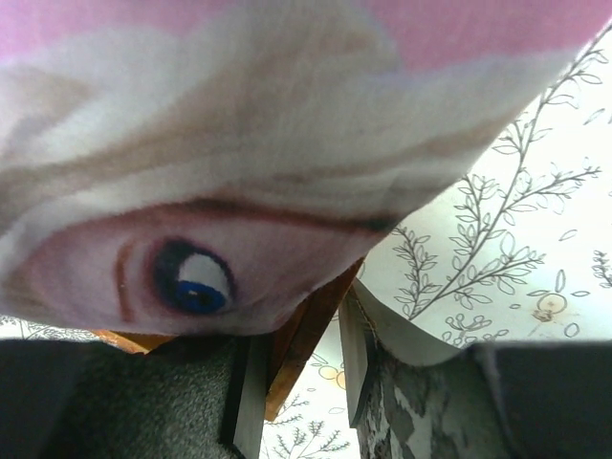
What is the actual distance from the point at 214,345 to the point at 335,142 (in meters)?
0.046

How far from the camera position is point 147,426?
4.2 cm

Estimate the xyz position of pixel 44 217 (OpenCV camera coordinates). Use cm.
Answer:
(-4.8, -0.3, 6.7)

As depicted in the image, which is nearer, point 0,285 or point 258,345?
point 0,285

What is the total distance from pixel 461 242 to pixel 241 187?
93 millimetres

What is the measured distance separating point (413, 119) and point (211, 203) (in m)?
0.038

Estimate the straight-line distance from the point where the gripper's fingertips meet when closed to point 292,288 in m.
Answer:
0.069

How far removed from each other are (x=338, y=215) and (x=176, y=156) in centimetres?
3.1

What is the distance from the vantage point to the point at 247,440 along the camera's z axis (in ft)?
0.274

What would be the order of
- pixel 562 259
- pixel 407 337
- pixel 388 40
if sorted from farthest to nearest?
pixel 562 259
pixel 407 337
pixel 388 40

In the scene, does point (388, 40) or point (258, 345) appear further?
point (258, 345)

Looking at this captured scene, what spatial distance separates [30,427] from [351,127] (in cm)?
5.5

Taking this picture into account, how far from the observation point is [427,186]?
0.072 meters

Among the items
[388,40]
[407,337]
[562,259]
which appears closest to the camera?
[388,40]

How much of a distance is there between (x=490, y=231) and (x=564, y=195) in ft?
0.079

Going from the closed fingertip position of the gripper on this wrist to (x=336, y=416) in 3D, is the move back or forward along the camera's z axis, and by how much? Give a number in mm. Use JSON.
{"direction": "forward", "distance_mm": 44}

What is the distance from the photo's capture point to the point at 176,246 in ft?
0.233

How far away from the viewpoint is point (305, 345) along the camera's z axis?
0.114 meters

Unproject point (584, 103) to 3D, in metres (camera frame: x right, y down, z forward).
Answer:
(0.077, -0.036, 0.103)

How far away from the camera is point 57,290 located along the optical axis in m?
0.074

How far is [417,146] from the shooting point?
6.6 centimetres

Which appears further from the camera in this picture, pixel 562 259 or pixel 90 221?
pixel 562 259

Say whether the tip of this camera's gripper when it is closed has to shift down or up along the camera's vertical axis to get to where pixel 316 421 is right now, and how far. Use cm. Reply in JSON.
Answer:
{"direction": "down", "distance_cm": 8.2}

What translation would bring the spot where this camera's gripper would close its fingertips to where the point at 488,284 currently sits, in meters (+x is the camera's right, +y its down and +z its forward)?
(0.066, 0.000, -0.013)

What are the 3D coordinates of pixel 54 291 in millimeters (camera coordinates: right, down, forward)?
(-51, 11, 74)

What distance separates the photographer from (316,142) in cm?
6.3

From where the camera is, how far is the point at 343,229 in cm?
7.4
